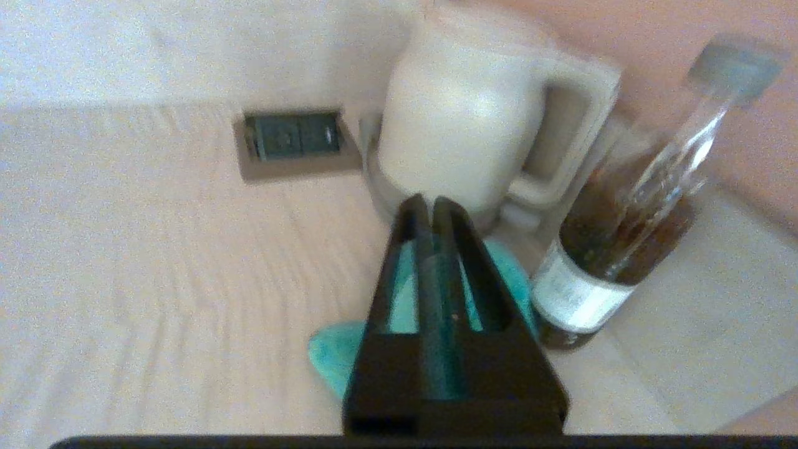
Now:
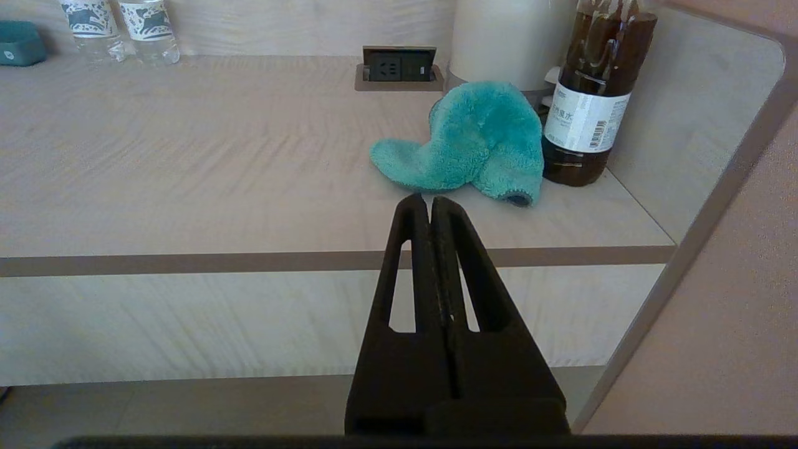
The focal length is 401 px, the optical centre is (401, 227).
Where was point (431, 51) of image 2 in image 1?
[337, 111]
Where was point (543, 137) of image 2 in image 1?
[532, 303]
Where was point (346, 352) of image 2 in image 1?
out of view
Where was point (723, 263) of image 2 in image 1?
out of view
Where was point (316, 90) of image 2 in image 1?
[183, 185]
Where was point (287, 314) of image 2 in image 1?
out of view
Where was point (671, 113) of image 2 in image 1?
[683, 290]
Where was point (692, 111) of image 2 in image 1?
[716, 304]
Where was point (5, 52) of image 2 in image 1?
out of view
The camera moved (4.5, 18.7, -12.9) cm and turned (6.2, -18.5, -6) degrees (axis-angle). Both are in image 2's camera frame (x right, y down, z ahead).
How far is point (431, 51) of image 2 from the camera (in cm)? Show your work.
In image 1: (337, 111)
Lens distortion: small
With the camera's turn undone = (337, 111) rotated by (-6.2, 18.5, 6) degrees = (478, 157)
Parallax in y = 157 - 51 = 106 px
Pixels from centre = 157 - 227 = -70 px
Depth = (focal length * move down - pixels from centre * move ahead) / parallax = (401 * 18.7 - (-70) * (-12.9)) / 106 = (7498.7 - 903) / 106 = 6595.7 / 106 = 62.2 cm
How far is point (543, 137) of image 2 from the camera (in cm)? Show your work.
In image 1: (532, 303)
Lens distortion: small
With the camera's turn undone = (532, 303) rotated by (-6.2, 18.5, 6) degrees = (692, 392)
Parallax in y = 392 - 137 = 255 px
Pixels from centre = 392 - 227 = 165 px
Depth = (focal length * move down - pixels from centre * move ahead) / parallax = (401 * 18.7 - 165 * (-12.9)) / 255 = (7498.7 - (-2128.5)) / 255 = 9627.2 / 255 = 37.8 cm
